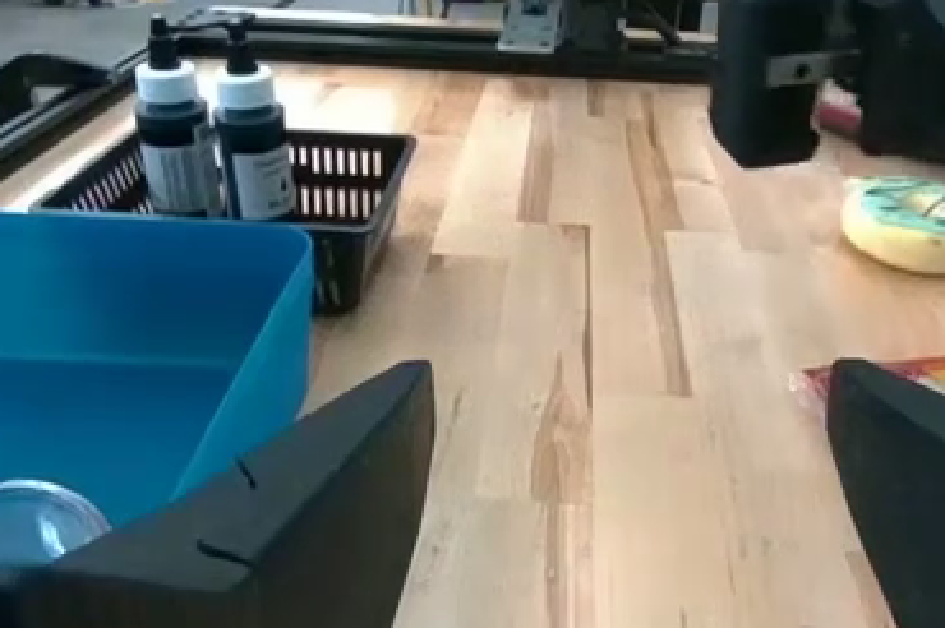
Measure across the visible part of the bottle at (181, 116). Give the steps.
Actual span ≈ 3.5 cm
Endpoints: (135, 124), (208, 112)
Apparent span = √((208 - 135)² + (124 - 112)²) = 74 px
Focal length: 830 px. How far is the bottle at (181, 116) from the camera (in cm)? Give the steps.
Distance = focal length × actual span / apparent span = 830 × 3.5 / 74 = 39.3 cm
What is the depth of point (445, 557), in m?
0.28
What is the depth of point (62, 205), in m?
0.38
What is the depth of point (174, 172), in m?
0.41
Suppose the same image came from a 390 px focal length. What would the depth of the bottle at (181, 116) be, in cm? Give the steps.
Distance = focal length × actual span / apparent span = 390 × 3.5 / 74 = 18.4 cm
